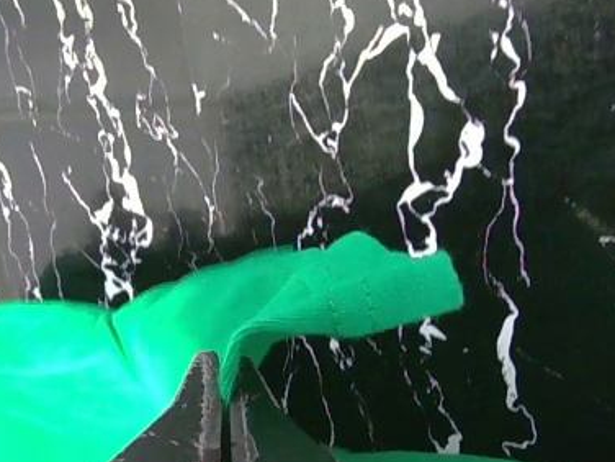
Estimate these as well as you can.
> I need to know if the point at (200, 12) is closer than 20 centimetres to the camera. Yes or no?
no
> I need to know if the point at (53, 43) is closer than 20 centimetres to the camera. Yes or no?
no
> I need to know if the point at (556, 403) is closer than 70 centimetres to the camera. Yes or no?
yes
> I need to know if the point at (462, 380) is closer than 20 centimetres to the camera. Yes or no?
no
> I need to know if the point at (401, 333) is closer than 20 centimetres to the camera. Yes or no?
no
